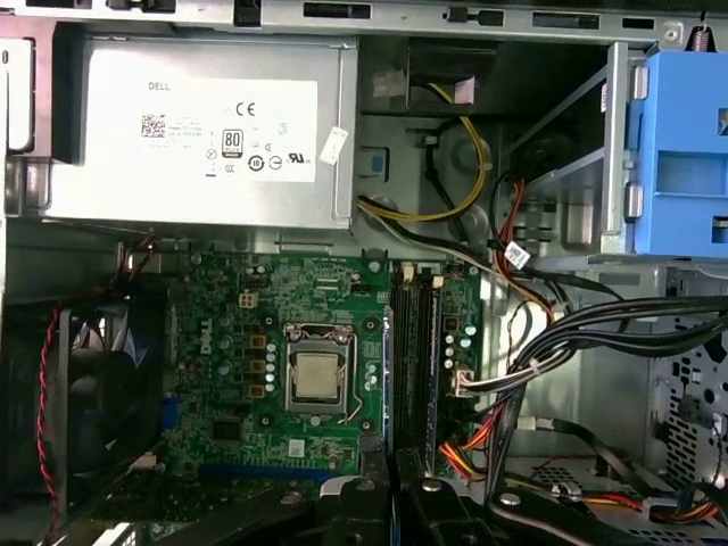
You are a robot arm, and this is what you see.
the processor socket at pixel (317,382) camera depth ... 13 inches
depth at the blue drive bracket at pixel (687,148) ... 7 inches
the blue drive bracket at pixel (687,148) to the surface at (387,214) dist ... 7 inches
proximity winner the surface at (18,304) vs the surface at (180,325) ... The surface at (18,304)
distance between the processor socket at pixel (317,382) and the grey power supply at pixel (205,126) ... 8 inches
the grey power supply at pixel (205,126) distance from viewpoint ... 7 inches
